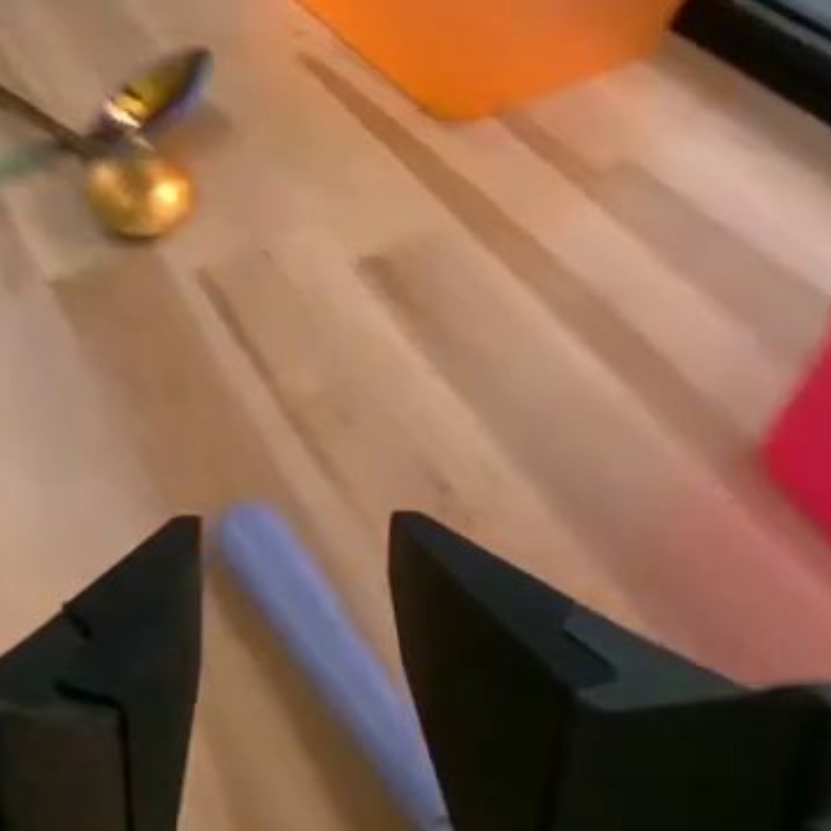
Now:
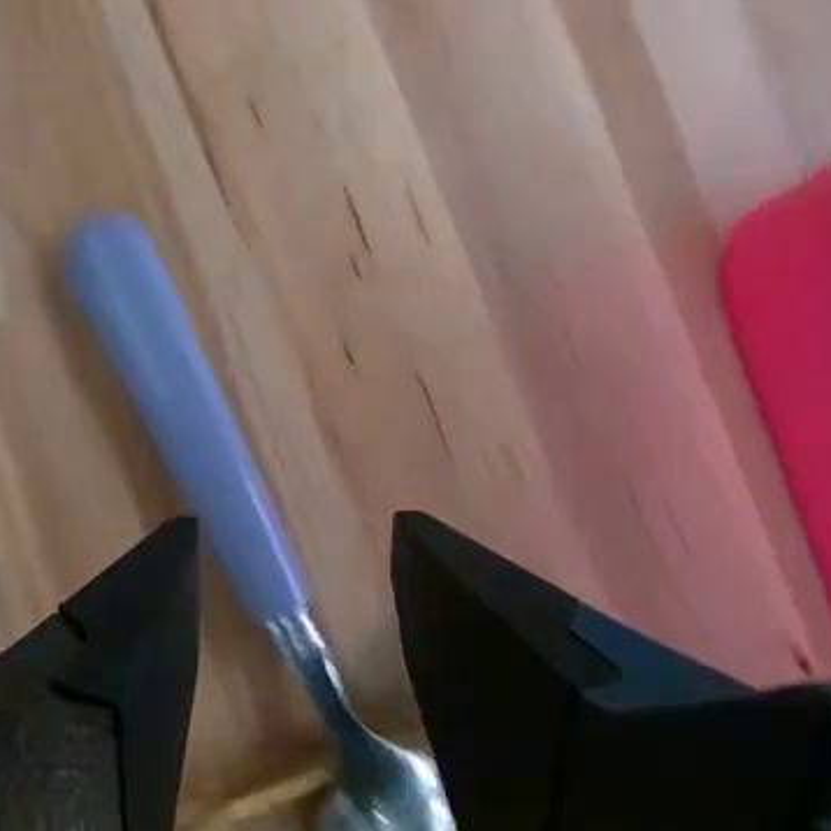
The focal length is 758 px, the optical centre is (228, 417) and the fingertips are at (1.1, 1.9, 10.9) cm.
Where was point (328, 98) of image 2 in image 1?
[399, 405]
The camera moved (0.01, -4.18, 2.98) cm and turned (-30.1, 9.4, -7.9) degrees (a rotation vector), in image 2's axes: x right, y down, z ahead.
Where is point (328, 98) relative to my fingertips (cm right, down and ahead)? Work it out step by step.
Match in image 1: (399, 405)
Lens distortion: small
Without the rotation = (399, 405) rotated by (30.1, -9.4, 7.9) degrees = (316, -12)
Shift in y = -12 − 98 = -110 px
Pixels from centre = -12 − 417 = -429 px
Depth = (focal length × move down − pixels from centre × move ahead) ÷ shift = (758 × (-4.18) − (-429) × 2.98) ÷ (-110) = (-3168.44 − (-1278.42)) ÷ (-110) = -1890.02 ÷ (-110) = 17.2 cm
Right of the camera = (x − centre x) × depth ÷ focal length = (328 − 228) × 17.2 ÷ 758 = 2.3 cm
Down from the camera = (y − centre y) × depth ÷ focal length = (98 − 417) × 17.2 ÷ 758 = -7.2 cm
From the fingertips = (right, down, depth) − fingertips = (2.3, -7.2, 17.2) − (1.1, 1.9, 10.9) = (1.2, -9.1, 6.3) cm
Would the fingertips close on that exact spot? no
